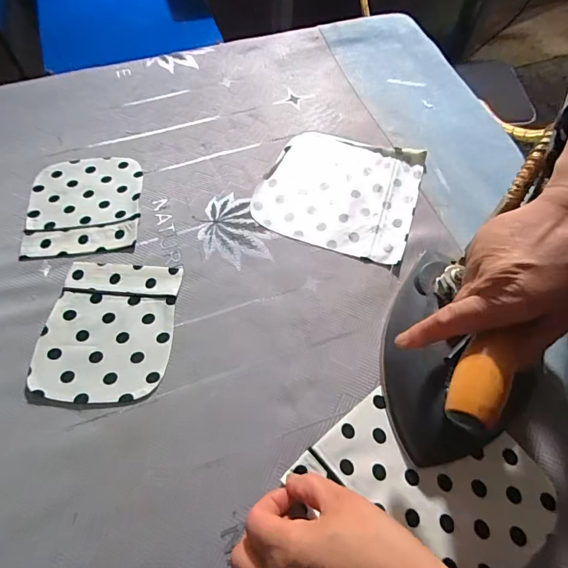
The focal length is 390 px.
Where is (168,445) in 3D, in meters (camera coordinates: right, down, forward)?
(-0.095, 0.133, 0.321)

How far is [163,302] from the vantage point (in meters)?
0.381

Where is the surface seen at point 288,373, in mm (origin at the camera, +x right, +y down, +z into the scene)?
(4, 80, 351)

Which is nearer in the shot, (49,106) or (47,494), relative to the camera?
(47,494)

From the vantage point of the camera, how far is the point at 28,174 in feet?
1.530

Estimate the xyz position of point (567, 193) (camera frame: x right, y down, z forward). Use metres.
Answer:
(0.173, -0.056, 0.239)

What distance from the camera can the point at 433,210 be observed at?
0.438m

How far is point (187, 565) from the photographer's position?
283mm

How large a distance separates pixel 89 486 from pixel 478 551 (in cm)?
29.7

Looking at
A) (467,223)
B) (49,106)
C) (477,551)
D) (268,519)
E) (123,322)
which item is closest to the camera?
(268,519)

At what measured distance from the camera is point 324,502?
0.855 feet

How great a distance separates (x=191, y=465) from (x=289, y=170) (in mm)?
328

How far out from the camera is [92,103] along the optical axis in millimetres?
521

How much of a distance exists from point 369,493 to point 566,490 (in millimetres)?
157

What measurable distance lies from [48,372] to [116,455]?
0.101m

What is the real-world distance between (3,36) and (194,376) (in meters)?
0.902

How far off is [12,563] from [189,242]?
0.295m

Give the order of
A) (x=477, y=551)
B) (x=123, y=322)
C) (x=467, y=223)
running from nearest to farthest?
(x=477, y=551) → (x=123, y=322) → (x=467, y=223)

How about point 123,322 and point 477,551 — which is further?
point 123,322

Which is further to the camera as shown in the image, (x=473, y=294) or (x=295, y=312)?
(x=295, y=312)

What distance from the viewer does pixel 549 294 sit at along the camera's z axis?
0.229m

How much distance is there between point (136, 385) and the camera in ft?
1.127

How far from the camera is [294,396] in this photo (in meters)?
0.342
